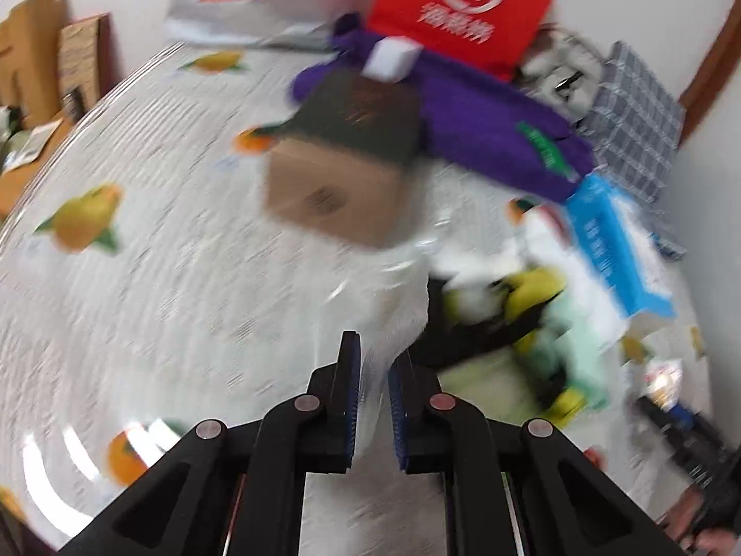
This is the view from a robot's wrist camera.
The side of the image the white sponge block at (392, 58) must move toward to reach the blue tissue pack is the right.
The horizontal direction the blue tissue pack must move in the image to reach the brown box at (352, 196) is left.
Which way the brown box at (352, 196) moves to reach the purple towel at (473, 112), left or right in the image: right.
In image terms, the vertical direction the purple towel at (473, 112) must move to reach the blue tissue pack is down.
